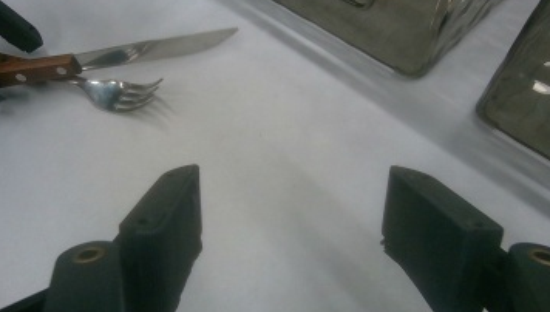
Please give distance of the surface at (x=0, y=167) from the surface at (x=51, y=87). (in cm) 6.4 centimetres.
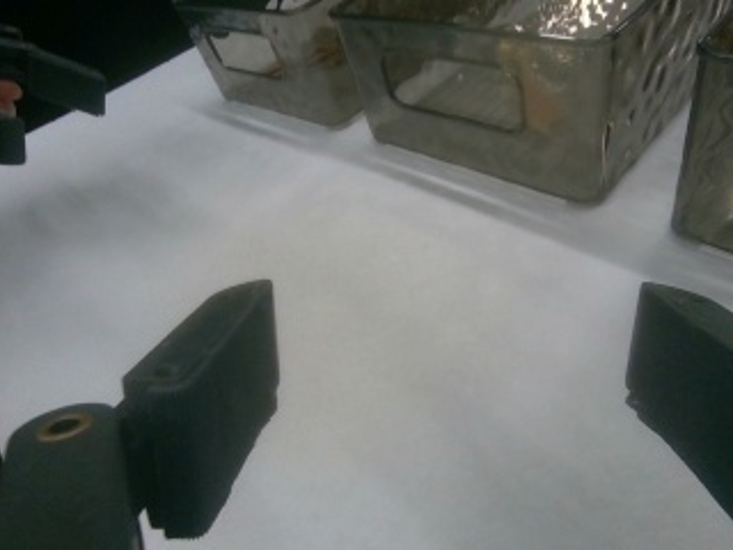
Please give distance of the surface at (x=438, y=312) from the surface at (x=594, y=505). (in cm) 8.9 centimetres.
